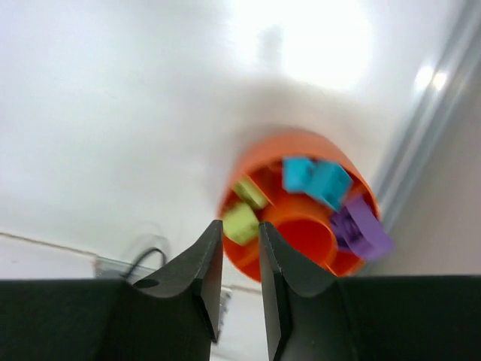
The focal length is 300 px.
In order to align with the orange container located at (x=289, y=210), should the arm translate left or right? right
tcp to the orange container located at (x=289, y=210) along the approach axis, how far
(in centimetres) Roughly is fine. 6
